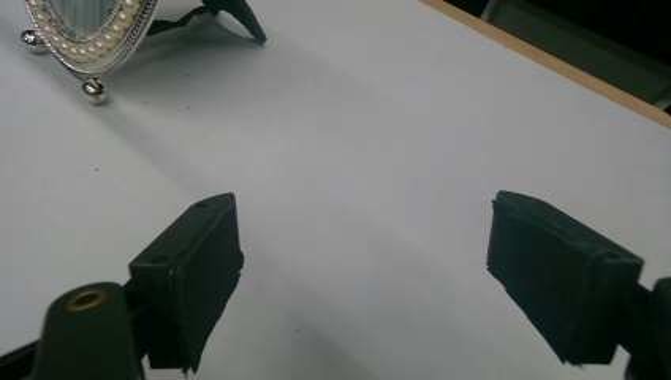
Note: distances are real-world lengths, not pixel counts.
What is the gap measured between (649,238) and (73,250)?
0.331 meters

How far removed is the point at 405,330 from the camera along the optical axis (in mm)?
149

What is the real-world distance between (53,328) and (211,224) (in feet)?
0.108

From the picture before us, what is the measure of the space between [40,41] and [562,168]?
349 mm

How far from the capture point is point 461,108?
0.269 m

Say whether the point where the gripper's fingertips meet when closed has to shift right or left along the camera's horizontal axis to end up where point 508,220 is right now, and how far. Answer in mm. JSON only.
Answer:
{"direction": "right", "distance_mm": 35}

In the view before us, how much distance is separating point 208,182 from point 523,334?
0.550ft

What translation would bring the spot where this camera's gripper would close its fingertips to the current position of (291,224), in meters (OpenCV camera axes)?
(-0.030, 0.010, 0.054)

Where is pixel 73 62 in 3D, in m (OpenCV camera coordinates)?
(-0.136, -0.066, 0.178)

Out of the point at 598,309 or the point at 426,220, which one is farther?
the point at 426,220

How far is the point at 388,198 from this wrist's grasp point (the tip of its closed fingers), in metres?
0.083

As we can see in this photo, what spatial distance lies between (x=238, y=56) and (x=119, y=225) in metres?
0.146

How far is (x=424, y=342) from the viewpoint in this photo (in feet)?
0.483

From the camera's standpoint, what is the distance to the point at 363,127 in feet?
0.737

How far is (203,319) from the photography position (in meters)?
0.072

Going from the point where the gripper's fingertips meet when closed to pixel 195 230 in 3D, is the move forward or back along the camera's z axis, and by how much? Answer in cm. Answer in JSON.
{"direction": "back", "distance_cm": 3.8}

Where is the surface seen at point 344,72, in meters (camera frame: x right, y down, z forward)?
(0.007, -0.088, 0.258)

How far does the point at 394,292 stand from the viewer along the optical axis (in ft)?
0.518

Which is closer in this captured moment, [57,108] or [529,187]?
[57,108]

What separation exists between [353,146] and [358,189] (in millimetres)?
33

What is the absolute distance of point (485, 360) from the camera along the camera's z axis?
149mm

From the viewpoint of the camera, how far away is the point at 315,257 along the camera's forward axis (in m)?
0.159

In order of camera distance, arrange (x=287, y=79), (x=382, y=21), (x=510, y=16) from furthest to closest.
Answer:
(x=510, y=16)
(x=382, y=21)
(x=287, y=79)

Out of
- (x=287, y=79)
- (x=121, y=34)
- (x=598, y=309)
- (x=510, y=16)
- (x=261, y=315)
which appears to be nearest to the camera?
(x=598, y=309)

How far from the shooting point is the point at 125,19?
0.156m

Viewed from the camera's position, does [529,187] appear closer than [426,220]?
No

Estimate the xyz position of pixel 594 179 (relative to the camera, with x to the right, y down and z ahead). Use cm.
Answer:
(19.6, -0.8, 25.7)
